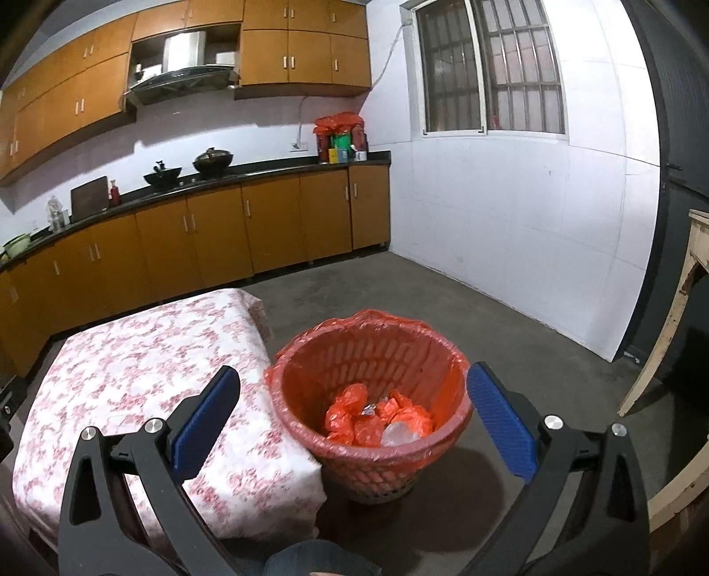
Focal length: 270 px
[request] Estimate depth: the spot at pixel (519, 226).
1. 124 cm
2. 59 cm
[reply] 1
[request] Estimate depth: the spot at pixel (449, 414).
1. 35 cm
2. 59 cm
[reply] 1
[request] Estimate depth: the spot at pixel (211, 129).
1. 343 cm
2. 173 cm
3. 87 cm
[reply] 2
